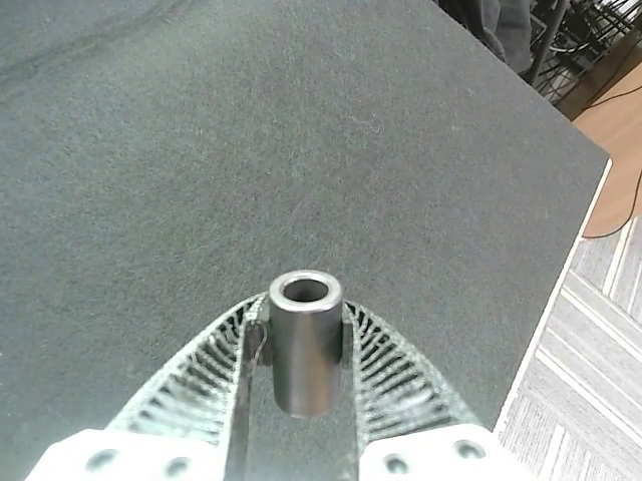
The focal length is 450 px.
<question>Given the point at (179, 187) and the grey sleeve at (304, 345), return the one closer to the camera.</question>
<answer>the grey sleeve at (304, 345)</answer>
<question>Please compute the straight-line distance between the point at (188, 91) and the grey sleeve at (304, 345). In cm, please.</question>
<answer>19.8 cm</answer>
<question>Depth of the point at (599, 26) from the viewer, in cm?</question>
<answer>145.8 cm</answer>
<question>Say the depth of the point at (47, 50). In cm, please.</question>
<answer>24.6 cm</answer>
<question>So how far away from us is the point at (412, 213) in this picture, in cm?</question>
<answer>28.3 cm</answer>
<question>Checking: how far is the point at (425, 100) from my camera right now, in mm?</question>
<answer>333 mm</answer>
